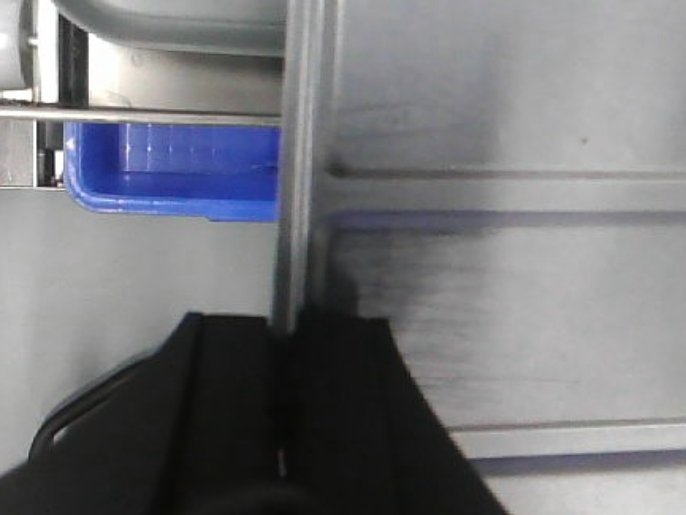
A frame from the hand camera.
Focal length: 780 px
the tray at (x=542, y=95) distance from lens	13.7 centimetres
the spot at (x=640, y=471) camera distance	16.6 centimetres
the spot at (x=541, y=53) camera range	13.5 centimetres
